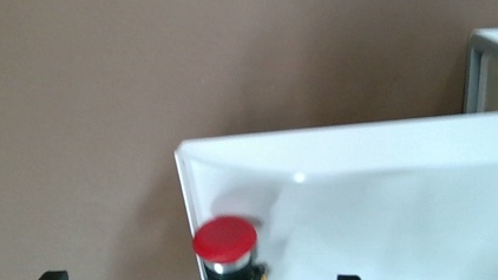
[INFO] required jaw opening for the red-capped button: 3.6 centimeters
